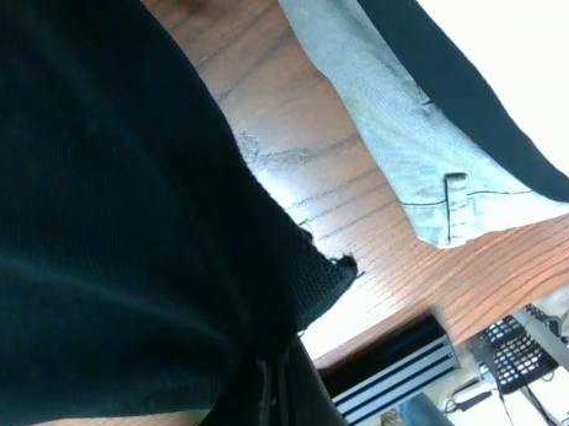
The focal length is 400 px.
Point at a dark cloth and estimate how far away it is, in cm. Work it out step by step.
Pixel: (447, 77)
Opposite edges: (456, 125), (491, 89)
Apparent span = sqrt((491 - 456)^2 + (125 - 89)^2) = 50 px
True span: about 2.0 cm
Depth = focal length * true span / apparent span = 400 * 2.0 / 50 = 16.0 cm
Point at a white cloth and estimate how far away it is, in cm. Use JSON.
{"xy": [423, 151], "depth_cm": 19.4}
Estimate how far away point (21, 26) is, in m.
0.141
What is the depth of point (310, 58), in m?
0.164
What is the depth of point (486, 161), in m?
0.191
